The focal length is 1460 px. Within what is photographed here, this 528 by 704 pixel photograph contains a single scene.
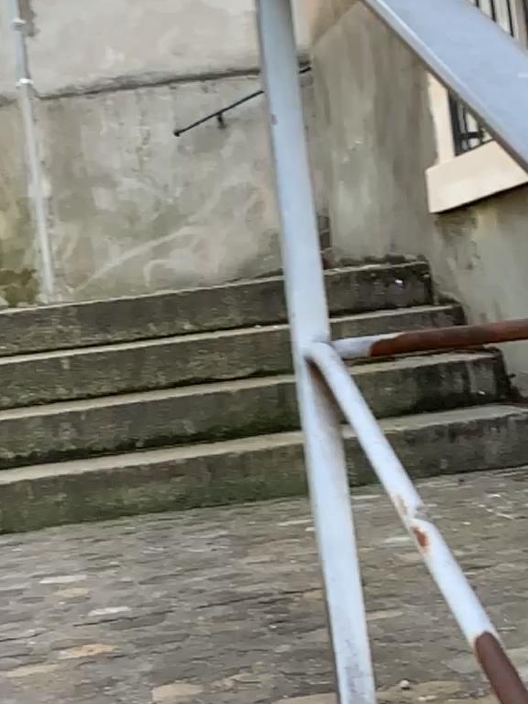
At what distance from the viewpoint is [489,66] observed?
76cm

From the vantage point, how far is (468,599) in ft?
4.79

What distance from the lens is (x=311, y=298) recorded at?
4.35ft

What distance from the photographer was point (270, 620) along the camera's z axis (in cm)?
236

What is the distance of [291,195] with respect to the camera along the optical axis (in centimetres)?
139

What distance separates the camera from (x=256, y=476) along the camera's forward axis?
13.2 ft

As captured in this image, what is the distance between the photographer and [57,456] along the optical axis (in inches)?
165

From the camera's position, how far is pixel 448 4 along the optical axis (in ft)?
2.89

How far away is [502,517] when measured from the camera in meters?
3.03
